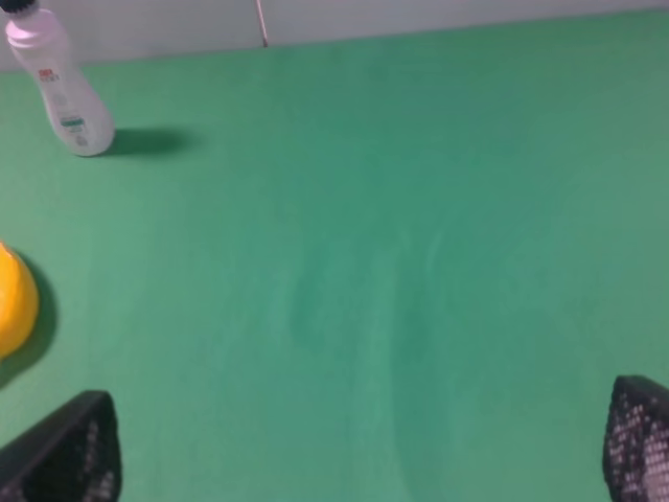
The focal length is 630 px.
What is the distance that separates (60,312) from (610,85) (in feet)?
1.683

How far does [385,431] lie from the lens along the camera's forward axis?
37.8 cm

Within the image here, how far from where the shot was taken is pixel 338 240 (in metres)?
0.485

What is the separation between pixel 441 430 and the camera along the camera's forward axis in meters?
0.376

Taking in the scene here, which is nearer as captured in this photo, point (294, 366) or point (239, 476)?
point (239, 476)

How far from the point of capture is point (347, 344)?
42.0 cm

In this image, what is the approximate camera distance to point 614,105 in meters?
0.571

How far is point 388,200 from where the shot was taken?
0.510 m

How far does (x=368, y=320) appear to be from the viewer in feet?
1.419

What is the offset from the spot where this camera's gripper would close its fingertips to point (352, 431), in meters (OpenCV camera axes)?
(0.008, 0.075, 0.260)

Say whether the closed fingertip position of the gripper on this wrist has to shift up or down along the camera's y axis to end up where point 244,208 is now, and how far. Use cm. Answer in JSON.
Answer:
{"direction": "up", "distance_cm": 6.9}

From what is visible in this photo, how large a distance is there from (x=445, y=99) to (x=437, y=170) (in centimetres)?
10.2

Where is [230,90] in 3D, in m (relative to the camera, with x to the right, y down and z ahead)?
(-0.101, -0.165, 0.633)

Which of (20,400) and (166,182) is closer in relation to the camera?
(20,400)

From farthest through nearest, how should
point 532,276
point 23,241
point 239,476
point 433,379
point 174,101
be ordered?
point 174,101 > point 23,241 > point 532,276 > point 433,379 > point 239,476

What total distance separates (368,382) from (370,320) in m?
0.048

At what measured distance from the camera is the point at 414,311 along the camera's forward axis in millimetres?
435

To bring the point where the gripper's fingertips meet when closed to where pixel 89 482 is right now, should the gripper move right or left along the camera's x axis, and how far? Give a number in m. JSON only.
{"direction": "left", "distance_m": 0.049}

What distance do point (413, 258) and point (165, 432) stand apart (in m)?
0.209

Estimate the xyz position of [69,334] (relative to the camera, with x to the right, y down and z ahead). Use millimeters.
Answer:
(-183, 55, 444)

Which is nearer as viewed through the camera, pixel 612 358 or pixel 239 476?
pixel 239 476

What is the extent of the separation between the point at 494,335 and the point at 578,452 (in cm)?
8.8

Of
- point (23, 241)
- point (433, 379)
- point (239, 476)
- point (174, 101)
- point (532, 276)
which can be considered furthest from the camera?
point (174, 101)

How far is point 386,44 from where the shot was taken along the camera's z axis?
66.8 cm

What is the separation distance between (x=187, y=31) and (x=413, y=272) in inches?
15.06

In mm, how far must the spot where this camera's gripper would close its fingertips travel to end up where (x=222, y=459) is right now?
278

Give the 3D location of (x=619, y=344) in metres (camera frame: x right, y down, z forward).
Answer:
(0.183, 0.057, 0.406)
